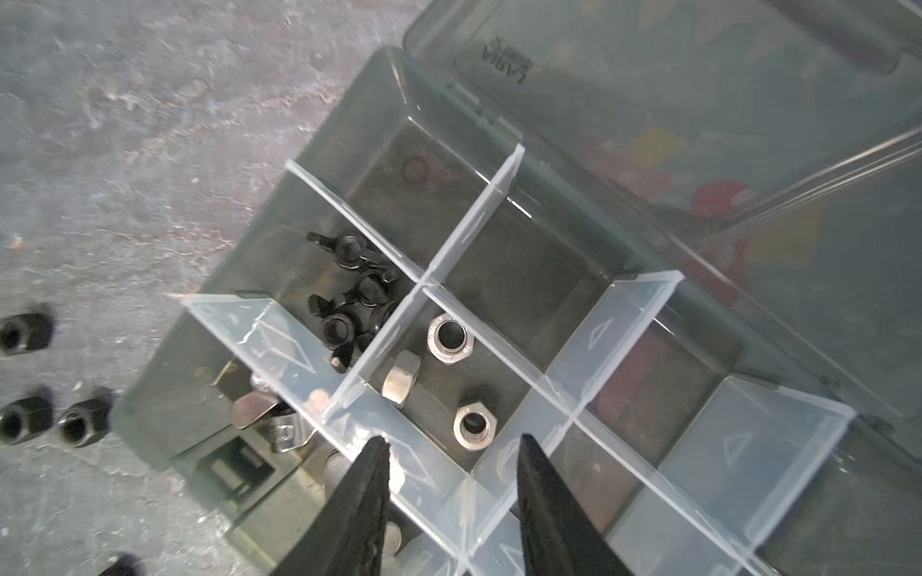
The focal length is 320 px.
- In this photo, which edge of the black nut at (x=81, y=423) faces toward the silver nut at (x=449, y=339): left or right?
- right
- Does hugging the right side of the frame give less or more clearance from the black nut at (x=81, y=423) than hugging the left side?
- more
